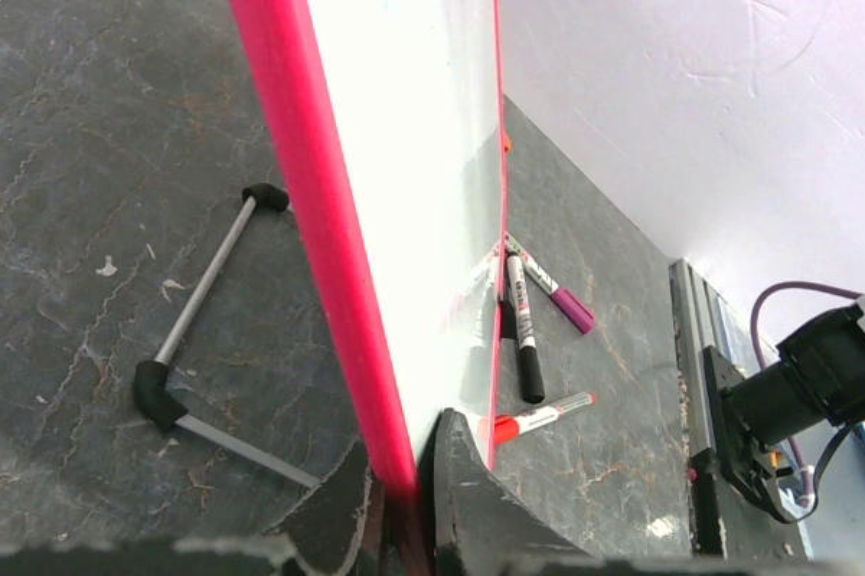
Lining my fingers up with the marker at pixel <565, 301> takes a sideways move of 115 mm right.
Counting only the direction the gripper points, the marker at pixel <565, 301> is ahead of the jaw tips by 253 mm.
